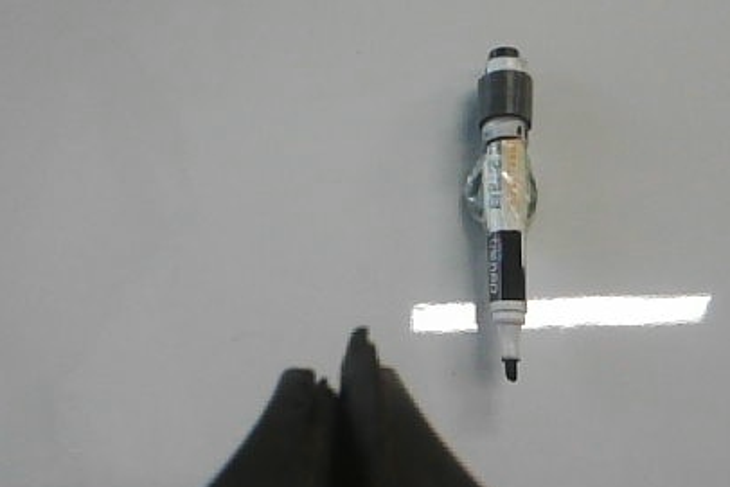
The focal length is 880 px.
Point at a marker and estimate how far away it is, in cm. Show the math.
Position in the image: (507, 85)
Edge pixels: (503, 47), (513, 379)
Apparent span = √((513 - 503)² + (379 - 47)²) = 332 px
Actual span ≈ 13.5 cm
Distance = focal length × actual span / apparent span = 880 × 13.5 / 332 = 35.8 cm
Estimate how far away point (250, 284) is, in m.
0.371
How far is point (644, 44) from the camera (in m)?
0.387
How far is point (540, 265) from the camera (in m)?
0.371
